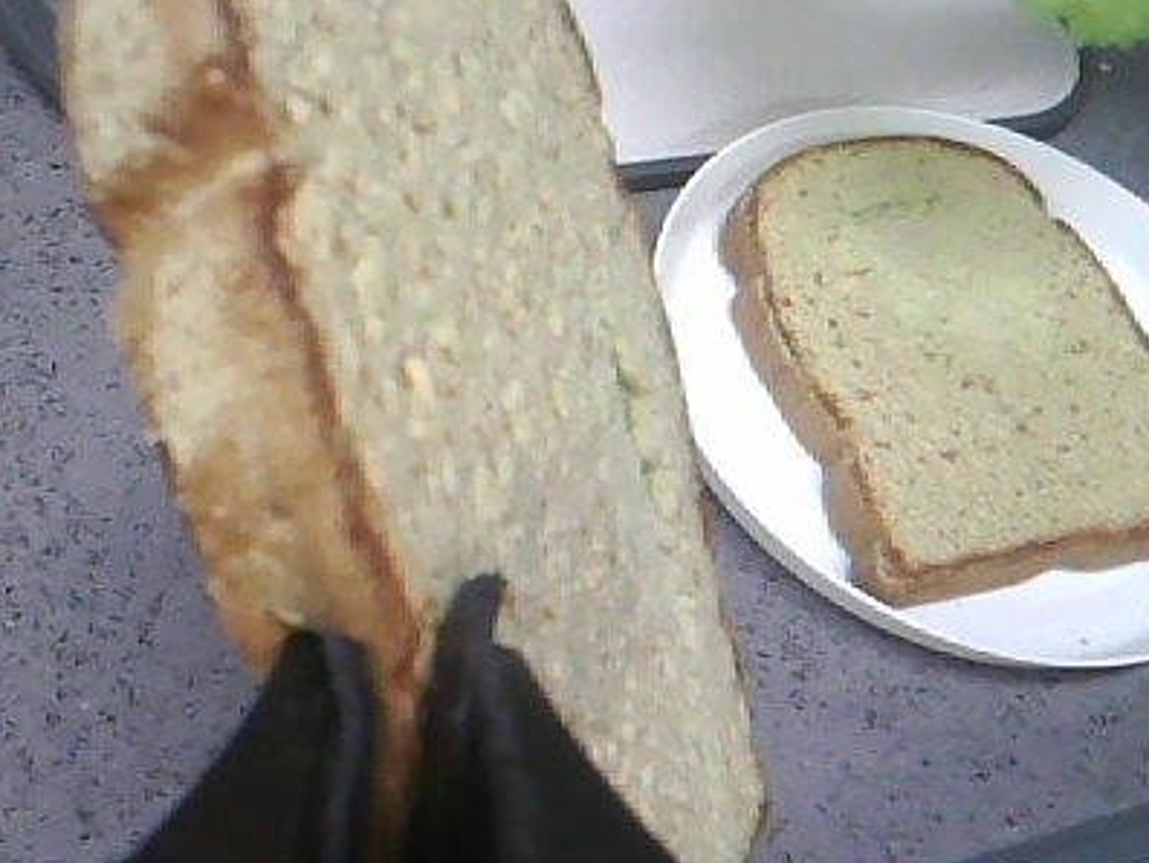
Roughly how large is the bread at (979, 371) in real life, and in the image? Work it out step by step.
Real size: about 13.8 cm
Opposite edges: (871, 139), (1071, 566)
Apparent size = sqrt((1071 - 871)^2 + (566 - 139)^2) = 472 px
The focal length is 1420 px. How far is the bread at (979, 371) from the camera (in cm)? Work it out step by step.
Distance = focal length * real size / apparent size = 1420 * 13.8 / 472 = 41.5 cm
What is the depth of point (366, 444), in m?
0.12
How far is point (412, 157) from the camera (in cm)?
13.6
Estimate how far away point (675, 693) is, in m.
0.17
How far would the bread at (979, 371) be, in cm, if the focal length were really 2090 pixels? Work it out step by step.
Distance = focal length * real size / apparent size = 2090 * 13.8 / 472 = 61.1 cm
